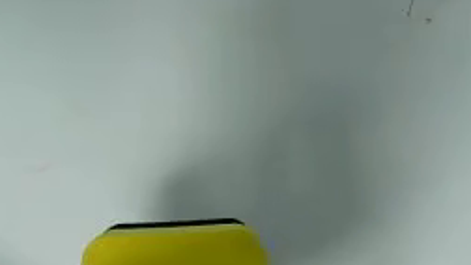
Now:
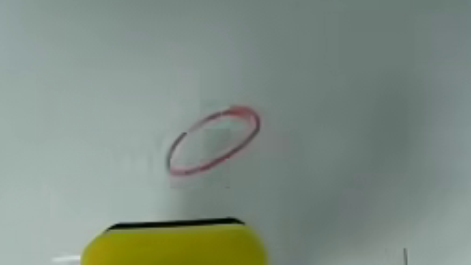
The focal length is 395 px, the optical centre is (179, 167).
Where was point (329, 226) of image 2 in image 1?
out of view
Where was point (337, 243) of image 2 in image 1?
out of view
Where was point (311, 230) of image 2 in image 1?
out of view
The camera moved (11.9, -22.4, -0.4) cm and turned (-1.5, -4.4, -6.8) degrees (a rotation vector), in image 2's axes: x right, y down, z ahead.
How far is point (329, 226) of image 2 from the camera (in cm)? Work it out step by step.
In image 1: out of view, so can't triangulate
Depth by eye ≈ 16.9 cm
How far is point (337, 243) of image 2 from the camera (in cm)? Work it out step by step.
In image 1: out of view, so can't triangulate
Depth by eye ≈ 16.9 cm
